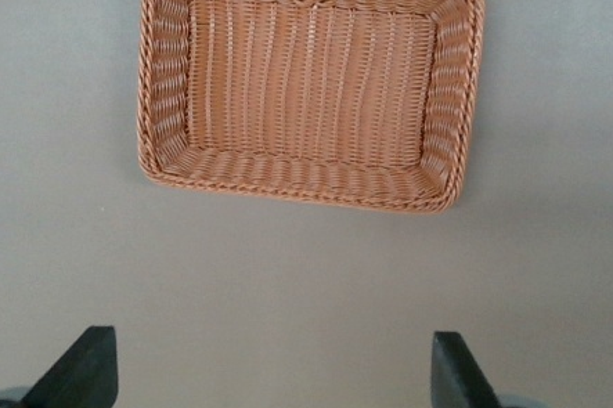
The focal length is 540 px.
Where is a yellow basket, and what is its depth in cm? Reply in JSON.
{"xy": [302, 79], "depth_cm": 60.4}
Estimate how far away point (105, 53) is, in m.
0.610
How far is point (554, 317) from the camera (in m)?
0.639
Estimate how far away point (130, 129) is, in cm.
62.3
